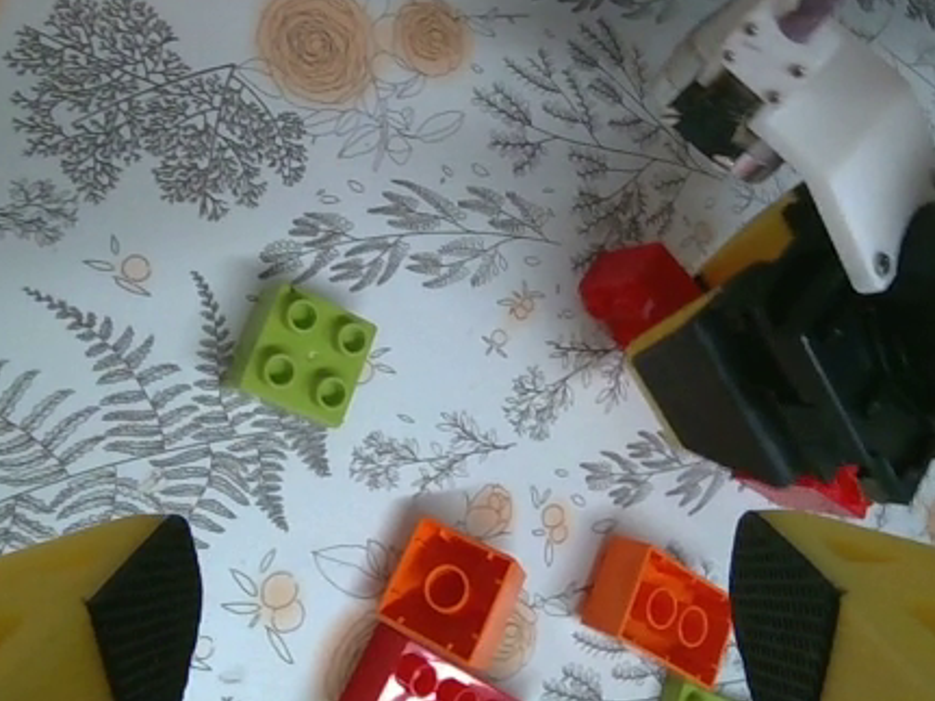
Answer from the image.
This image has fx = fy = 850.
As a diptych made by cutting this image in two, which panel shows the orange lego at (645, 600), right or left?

right

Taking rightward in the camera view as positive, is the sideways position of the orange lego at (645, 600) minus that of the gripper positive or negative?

positive

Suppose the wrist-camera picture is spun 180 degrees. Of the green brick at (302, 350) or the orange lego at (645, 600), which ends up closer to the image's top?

the orange lego

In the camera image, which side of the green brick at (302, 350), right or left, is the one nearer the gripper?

right

